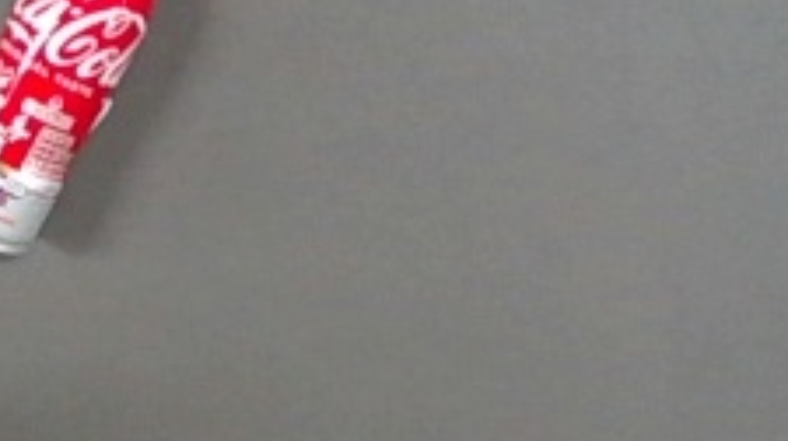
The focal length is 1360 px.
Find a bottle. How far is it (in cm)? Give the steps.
Location: (71, 36)
Opposite edges: (14, 4), (129, 63)
Span in the image = sqrt((129 - 14)^2 + (63 - 4)^2) = 129 px
Real span ≈ 5.2 cm
Distance from the camera = focal length * real span / span in the image = 1360 * 5.2 / 129 = 54.8 cm
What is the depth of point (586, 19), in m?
0.581
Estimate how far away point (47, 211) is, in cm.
58.0
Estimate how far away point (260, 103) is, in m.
0.592
